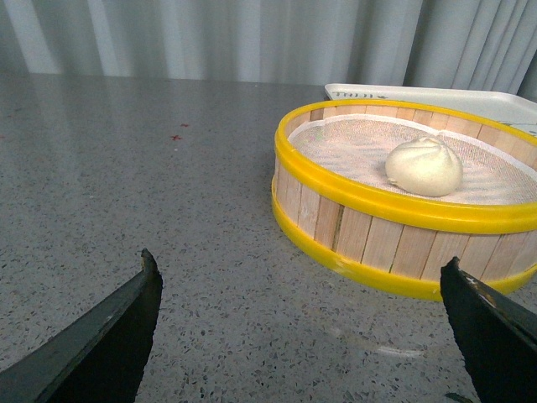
Sliding the bun over to the yellow-rimmed steamer basket at pixel <369, 238> would move it in the image in this vertical direction: down.
Compared with the jaws, the yellow-rimmed steamer basket at pixel <369, 238> is further to the right in the image.
To reach the horizontal middle of the picture, the bun must slide left.
